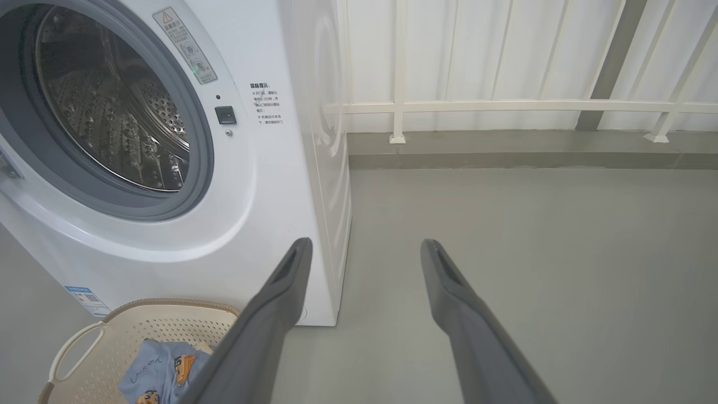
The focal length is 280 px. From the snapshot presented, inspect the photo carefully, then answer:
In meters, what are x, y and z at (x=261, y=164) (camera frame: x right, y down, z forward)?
(-0.126, -0.077, 0.364)

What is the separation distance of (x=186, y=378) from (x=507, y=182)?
1.122 metres

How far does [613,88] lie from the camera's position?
1138 millimetres

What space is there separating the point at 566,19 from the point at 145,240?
1.393 m

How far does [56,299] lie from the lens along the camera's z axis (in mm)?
720

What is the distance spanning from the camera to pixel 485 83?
1.148m

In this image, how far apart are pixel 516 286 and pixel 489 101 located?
82.4 centimetres

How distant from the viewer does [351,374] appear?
532 millimetres

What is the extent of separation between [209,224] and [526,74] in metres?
1.270

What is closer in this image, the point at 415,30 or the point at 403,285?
the point at 403,285

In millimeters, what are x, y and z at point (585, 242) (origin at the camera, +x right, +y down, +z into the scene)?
(649, 54, 775)

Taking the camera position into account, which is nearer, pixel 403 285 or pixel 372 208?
pixel 403 285

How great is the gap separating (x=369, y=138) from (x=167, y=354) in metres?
1.097

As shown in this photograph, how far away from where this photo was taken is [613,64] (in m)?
1.076

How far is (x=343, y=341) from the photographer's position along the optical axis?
1.923 feet

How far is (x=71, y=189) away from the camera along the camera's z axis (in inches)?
17.25

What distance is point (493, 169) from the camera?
45.18 inches

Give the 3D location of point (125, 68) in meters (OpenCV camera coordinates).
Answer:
(-0.550, -0.368, 0.640)

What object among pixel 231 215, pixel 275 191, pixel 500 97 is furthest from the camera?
pixel 500 97

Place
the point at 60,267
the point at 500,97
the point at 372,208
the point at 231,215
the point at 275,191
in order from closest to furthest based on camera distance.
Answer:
the point at 275,191, the point at 231,215, the point at 60,267, the point at 372,208, the point at 500,97

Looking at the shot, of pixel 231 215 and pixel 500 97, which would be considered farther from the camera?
pixel 500 97

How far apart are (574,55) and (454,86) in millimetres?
471

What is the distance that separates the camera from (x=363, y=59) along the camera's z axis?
3.652ft
